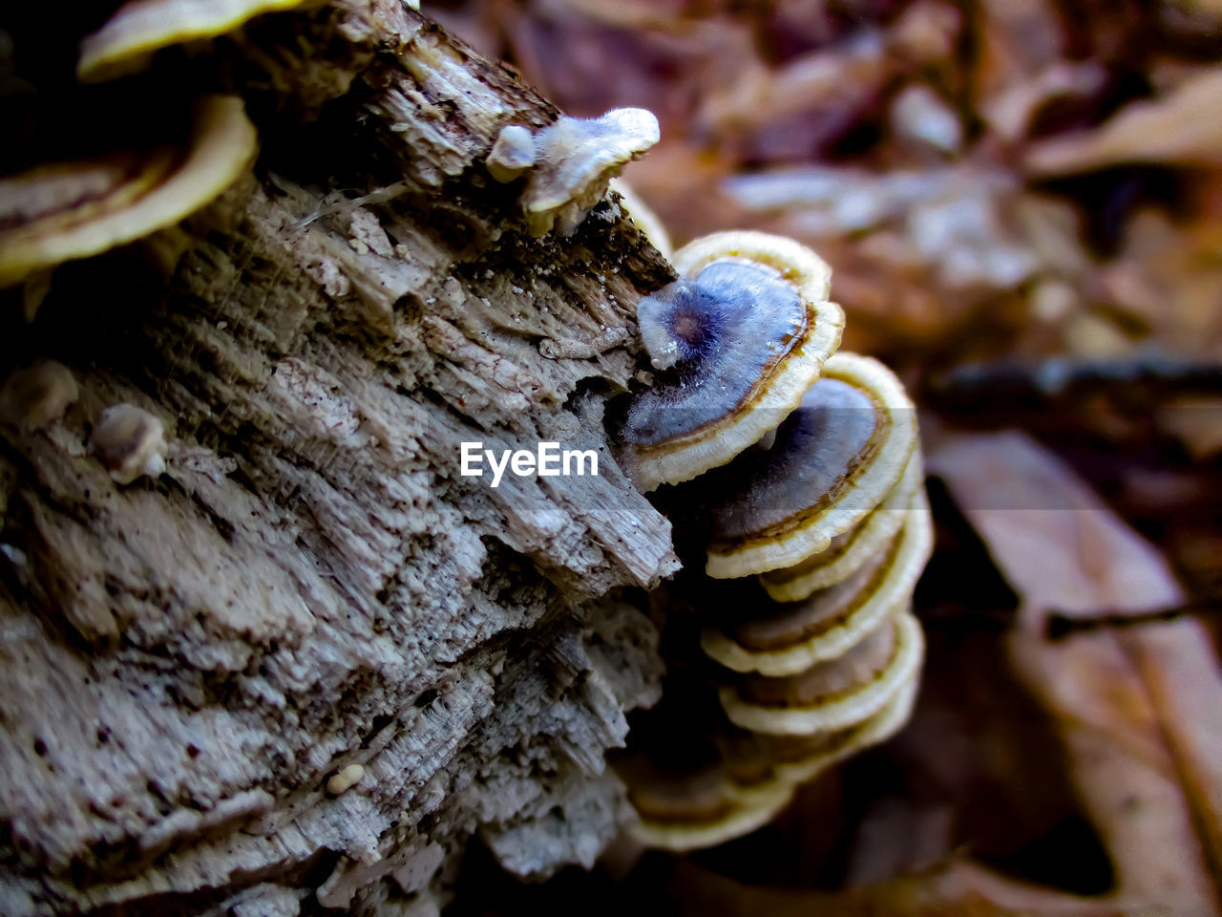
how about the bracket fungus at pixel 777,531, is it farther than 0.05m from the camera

yes

